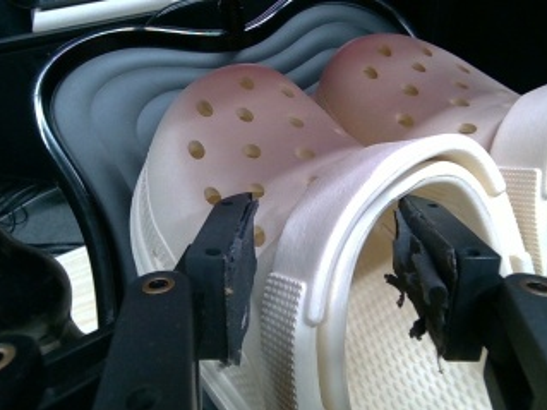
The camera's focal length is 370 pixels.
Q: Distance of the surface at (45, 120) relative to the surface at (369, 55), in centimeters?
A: 18.8 cm
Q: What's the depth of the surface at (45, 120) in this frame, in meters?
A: 0.224 m
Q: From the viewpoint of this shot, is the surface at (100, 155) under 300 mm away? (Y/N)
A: Y
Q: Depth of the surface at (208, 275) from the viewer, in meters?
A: 0.072 m
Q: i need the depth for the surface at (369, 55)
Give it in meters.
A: 0.191 m
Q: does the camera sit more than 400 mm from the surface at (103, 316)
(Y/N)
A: N
